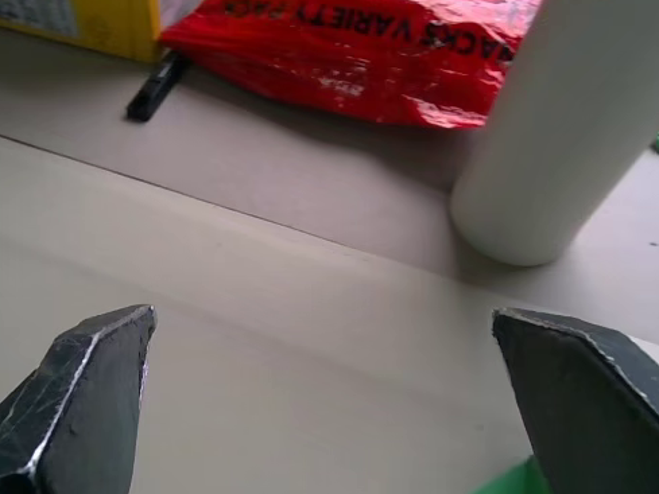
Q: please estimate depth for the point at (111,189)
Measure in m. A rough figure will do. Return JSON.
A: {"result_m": 0.24}
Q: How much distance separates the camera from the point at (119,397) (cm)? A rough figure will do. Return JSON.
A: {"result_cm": 8}
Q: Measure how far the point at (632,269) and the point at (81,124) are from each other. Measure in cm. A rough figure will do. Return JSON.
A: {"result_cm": 28}
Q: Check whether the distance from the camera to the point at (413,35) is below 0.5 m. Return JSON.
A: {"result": true}
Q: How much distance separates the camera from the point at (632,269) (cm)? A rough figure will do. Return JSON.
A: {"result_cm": 26}
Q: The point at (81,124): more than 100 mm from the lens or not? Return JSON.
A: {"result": true}
